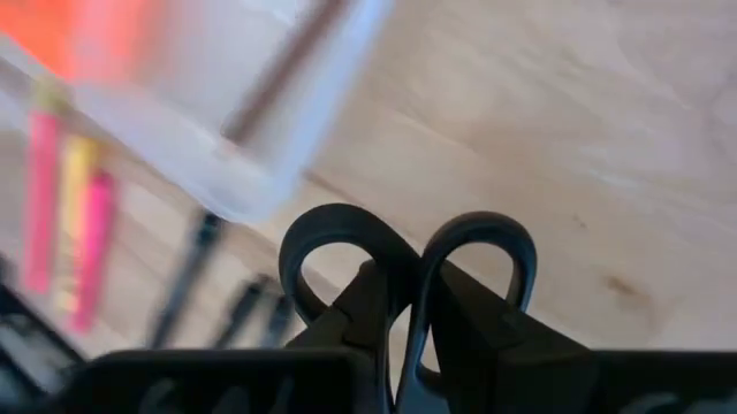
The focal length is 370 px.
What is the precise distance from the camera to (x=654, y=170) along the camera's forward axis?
0.439ft

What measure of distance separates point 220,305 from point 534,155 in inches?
7.69

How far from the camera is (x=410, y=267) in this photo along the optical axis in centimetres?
9.5

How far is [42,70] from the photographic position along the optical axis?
0.261 m

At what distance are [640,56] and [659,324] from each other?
100mm

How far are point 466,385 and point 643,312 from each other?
0.111 meters

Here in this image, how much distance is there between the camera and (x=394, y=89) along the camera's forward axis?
165 millimetres

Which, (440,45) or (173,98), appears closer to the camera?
(440,45)

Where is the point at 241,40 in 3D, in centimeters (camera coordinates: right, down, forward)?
(-6.6, -8.6, 19.0)

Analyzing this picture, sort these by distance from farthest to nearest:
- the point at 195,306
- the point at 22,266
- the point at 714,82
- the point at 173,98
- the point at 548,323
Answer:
the point at 22,266 → the point at 195,306 → the point at 173,98 → the point at 548,323 → the point at 714,82

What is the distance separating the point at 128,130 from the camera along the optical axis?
236 mm

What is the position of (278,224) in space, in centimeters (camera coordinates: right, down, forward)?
(-5.0, 0.9, 20.3)

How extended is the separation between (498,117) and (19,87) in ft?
1.111

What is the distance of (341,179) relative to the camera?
0.183 m

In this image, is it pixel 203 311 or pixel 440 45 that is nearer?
pixel 440 45

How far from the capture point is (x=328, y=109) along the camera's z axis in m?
0.174

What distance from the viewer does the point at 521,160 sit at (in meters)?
0.151
